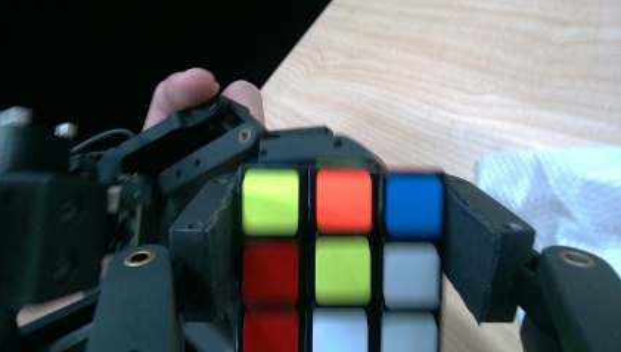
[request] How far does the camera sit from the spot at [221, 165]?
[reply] Looks like 0.121 m.
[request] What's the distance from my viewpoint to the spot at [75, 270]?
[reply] It's roughly 0.105 m from the lens.
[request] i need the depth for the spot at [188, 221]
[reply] Around 0.069 m.
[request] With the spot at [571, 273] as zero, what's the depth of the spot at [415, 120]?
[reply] Roughly 0.201 m.
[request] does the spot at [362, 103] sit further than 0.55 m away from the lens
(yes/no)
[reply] No
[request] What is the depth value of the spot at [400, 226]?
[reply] I'd estimate 0.084 m.
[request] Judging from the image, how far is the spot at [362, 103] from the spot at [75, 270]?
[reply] About 0.264 m, straight-line.
